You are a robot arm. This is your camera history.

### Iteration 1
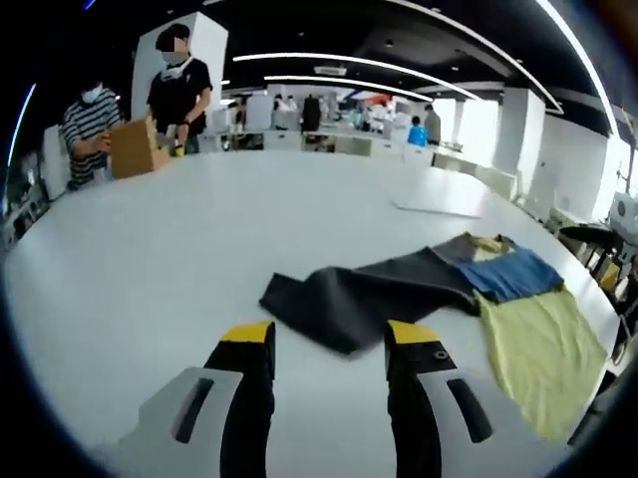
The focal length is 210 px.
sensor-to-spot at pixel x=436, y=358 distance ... 7 cm
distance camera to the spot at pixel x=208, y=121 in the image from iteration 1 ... 186 cm

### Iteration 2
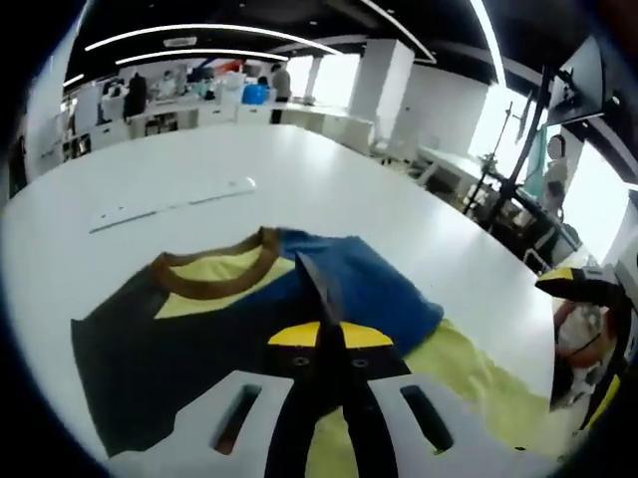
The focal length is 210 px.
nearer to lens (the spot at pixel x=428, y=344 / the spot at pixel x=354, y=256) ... the spot at pixel x=428, y=344
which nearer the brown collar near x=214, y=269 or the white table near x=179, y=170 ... the brown collar
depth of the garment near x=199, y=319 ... 14 cm
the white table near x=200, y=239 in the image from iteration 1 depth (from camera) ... 29 cm

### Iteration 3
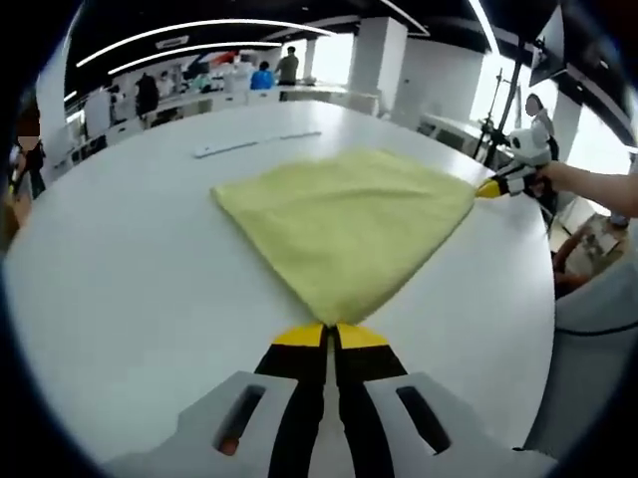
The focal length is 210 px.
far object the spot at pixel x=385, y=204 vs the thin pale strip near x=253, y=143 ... the thin pale strip near x=253, y=143
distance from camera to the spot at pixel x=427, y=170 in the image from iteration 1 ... 93 cm
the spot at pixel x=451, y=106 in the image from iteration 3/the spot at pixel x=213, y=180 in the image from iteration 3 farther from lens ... the spot at pixel x=451, y=106 in the image from iteration 3
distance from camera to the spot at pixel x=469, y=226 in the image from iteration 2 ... 43 cm
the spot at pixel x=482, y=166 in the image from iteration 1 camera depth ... 231 cm
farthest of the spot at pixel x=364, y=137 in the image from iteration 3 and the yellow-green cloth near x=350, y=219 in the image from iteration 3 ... the spot at pixel x=364, y=137 in the image from iteration 3
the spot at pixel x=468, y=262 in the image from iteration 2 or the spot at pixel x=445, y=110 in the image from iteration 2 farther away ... the spot at pixel x=445, y=110 in the image from iteration 2
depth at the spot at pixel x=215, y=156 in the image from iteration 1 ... 85 cm
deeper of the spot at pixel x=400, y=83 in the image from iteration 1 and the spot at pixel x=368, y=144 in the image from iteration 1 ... the spot at pixel x=400, y=83 in the image from iteration 1
